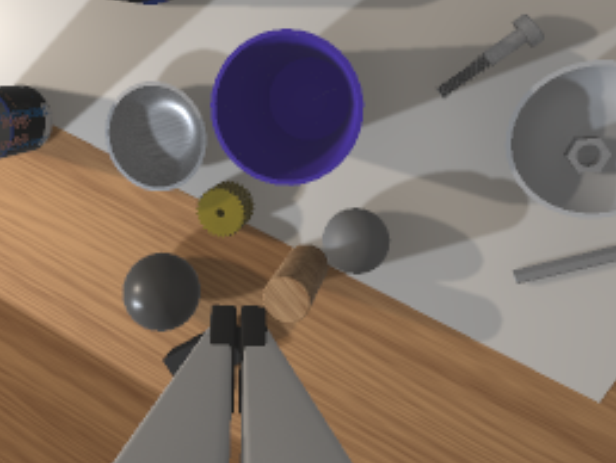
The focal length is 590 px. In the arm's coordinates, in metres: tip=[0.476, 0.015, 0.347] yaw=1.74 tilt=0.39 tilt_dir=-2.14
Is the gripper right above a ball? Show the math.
Ball: at (356, 242)
Going straight down, the gripper lands at: (354, 160)
Offset right in the image ≈ 0.009 m
Offset up in the image ≈ -0.044 m
Image right, in the arm's axes = (cos(yaw), sin(yaw)) = (cos(1.74), sin(1.74)) = (-0.168, 0.986)
Image up, in the arm's axes = (-sin(yaw), cos(yaw)) = (-0.986, -0.168)
Move = offset right * image right + offset up * image up = 0.009 * (-0.168, 0.986) + (-0.044) * (-0.986, -0.168) = (0.042, 0.016) m
New position = tip + move = (0.476, 0.015) + (0.042, 0.016) = (0.518, 0.031) m
Length of the move = sqrt(0.042^2 + 0.016^2) = 0.045 m
Lined up (within 0.02 m)? 0.045 >= 0.02, so no
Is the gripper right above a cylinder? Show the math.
Cylinder: at (294, 282)
Going straight down, the gripper lands at: (354, 160)
Offset right in the image ≈ -0.023 m
Offset up in the image ≈ -0.066 m
Image right, in the arm's axes = (cos(yaw), sin(yaw)) = (cos(1.74), sin(1.74)) = (-0.168, 0.986)
Image up, in the arm's axes = (-sin(yaw), cos(yaw)) = (-0.986, -0.168)
Move = offset right * image right + offset up * image up = -0.023 * (-0.168, 0.986) + (-0.066) * (-0.986, -0.168) = (0.069, -0.012) m
New position = tip + move = (0.476, 0.015) + (0.069, -0.012) = (0.545, 0.003) m
Length of the move = sqrt(0.069^2 + (-0.012)^2) = 0.070 m
Lined up (within 0.02 m)? 0.070 >= 0.02, so no
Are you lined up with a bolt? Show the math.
Bolt: at (497, 53)
Going straight down, the gripper lands at: (354, 160)
Offset right in the image ≈ 0.079 m
Offset up in the image ≈ 0.071 m
Image right, in the arm's axes = (cos(yaw), sin(yaw)) = (cos(1.74), sin(1.74)) = (-0.168, 0.986)
Image up, in the arm's axes = (-sin(yaw), cos(yaw)) = (-0.986, -0.168)
Move = offset right * image right + offset up * image up = 0.079 * (-0.168, 0.986) + 0.071 * (-0.986, -0.168) = (-0.083, 0.066) m
New position = tip + move = (0.476, 0.015) + (-0.083, 0.066) = (0.393, 0.081) m
Length of the move = sqrt((-0.083)^2 + 0.066^2) = 0.106 m
Lined up (within 0.02 m)? 0.106 >= 0.02, so no
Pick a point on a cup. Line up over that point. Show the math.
Cup: at (287, 106)
Going straight down, the gripper lands at: (354, 160)
Offset right in the image ≈ -0.046 m
Offset up in the image ≈ 0.034 m
Image right, in the arm's axes = (cos(yaw), sin(yaw)) = (cos(1.74), sin(1.74)) = (-0.168, 0.986)
Image up, in the arm's axes = (-sin(yaw), cos(yaw)) = (-0.986, -0.168)
Move = offset right * image right + offset up * image up = -0.046 * (-0.168, 0.986) + 0.034 * (-0.986, -0.168) = (-0.026, -0.051) m
New position = tip + move = (0.476, 0.015) + (-0.026, -0.051) = (0.450, -0.036) m
Length of the move = sqrt((-0.026)^2 + (-0.051)^2) = 0.057 m
Lined up already (within 0.02 m)? 0.057 >= 0.02, so no
